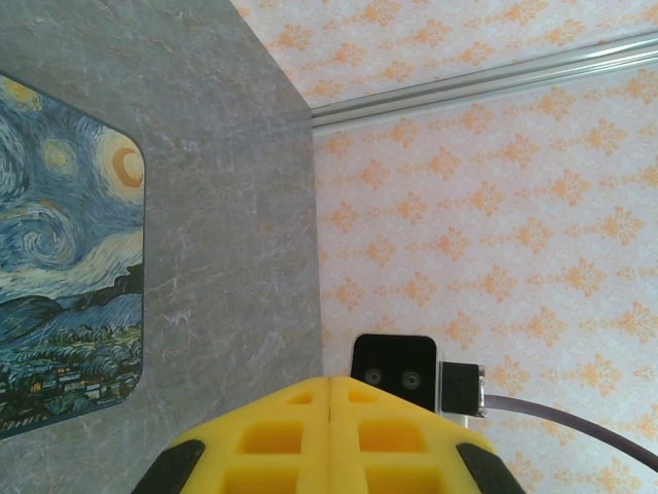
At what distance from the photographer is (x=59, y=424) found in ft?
0.748

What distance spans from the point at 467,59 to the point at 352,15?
0.221m

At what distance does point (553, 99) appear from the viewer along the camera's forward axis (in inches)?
25.82

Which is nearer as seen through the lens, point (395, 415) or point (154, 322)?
point (395, 415)

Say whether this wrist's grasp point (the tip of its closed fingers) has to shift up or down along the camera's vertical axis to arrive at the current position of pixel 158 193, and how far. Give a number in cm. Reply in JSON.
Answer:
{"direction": "up", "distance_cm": 7.8}

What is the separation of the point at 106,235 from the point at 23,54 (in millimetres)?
138

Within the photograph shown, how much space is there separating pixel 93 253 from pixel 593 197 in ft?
2.246

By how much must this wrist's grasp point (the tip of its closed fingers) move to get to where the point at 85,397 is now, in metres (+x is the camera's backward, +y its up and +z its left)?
(-0.071, -0.027, 0.099)

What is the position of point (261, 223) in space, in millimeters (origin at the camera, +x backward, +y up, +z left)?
(-497, 30, 76)

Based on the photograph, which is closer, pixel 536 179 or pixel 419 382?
pixel 419 382

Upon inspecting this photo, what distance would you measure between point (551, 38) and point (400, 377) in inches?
25.18

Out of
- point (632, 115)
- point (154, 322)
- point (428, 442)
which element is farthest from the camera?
point (632, 115)

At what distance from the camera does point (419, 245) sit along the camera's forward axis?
695mm

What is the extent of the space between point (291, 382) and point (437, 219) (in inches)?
14.33

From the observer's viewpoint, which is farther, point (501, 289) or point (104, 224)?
point (501, 289)

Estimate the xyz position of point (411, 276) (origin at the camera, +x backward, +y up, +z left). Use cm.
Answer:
(-69.2, -4.8, -15.0)

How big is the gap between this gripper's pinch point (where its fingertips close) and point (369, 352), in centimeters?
10.7

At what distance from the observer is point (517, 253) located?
0.642m

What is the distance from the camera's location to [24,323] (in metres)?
0.144

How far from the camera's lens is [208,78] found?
0.415 metres

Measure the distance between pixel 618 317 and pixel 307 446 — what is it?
0.682m

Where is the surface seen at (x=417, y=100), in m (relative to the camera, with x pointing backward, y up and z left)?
(-0.714, 0.261, -0.166)

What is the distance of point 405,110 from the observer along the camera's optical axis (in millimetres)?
728

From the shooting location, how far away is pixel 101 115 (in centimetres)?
27.9

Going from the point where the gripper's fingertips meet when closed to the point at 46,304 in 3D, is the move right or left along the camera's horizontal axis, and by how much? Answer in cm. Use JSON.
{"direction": "left", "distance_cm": 10.7}

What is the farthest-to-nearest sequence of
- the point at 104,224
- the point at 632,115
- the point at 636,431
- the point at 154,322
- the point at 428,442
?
1. the point at 632,115
2. the point at 636,431
3. the point at 154,322
4. the point at 104,224
5. the point at 428,442

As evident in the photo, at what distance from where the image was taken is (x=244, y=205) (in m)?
0.459
